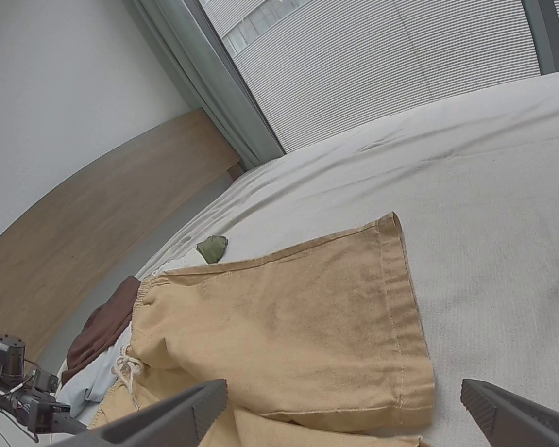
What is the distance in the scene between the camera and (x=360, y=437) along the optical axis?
0.10m

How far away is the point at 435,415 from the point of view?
9.9 centimetres

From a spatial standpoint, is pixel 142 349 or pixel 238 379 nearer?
pixel 238 379

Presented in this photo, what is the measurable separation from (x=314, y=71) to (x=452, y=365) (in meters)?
1.28

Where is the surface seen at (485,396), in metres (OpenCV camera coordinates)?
(0.063, 0.055, 0.050)

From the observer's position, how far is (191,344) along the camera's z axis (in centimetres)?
23.3

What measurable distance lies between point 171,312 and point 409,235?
36.5 cm

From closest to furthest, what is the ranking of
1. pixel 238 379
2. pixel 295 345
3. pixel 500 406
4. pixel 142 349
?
1. pixel 500 406
2. pixel 238 379
3. pixel 295 345
4. pixel 142 349

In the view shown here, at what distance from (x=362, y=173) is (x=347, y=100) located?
79.8 centimetres

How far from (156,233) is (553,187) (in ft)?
4.21

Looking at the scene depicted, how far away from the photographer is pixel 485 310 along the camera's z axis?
0.13m

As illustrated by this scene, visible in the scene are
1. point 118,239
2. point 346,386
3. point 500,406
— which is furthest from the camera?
point 118,239

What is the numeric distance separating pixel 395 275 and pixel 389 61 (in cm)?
108.1

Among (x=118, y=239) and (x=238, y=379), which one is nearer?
(x=238, y=379)

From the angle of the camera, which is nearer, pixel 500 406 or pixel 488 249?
pixel 500 406

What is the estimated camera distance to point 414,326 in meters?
0.15

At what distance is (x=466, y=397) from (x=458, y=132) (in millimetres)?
512

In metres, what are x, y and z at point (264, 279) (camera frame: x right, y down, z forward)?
(-0.022, 0.078, 0.353)

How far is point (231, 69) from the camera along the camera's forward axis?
1281 millimetres

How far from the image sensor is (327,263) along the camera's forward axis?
289 millimetres

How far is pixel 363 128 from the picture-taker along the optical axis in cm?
94.3

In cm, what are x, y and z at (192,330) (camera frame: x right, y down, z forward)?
(-11.2, 12.6, 29.3)

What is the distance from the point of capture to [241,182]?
1285 mm
